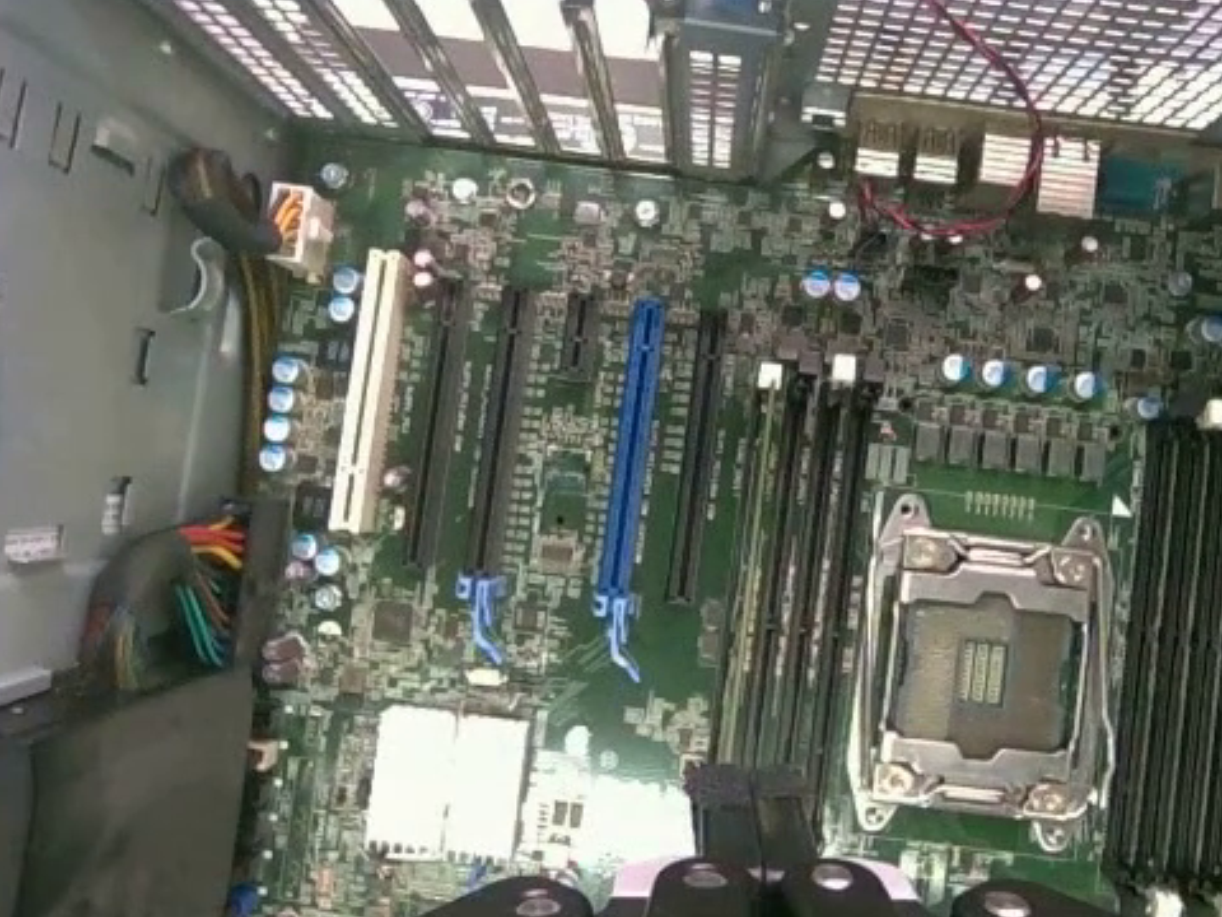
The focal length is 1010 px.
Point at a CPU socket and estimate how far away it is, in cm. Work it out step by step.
Location: (981, 717)
Opposite edges: (973, 811), (1000, 537)
Size in the image = sqrt((1000 - 973)^2 + (811 - 537)^2) = 275 px
Real size: about 8.3 cm
Distance from the camera = focal length * real size / size in the image = 1010 * 8.3 / 275 = 30.5 cm
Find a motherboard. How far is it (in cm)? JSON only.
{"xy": [668, 475], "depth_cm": 31.2}
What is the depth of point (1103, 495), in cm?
31.3
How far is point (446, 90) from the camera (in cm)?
27.2
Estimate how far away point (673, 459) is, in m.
0.31
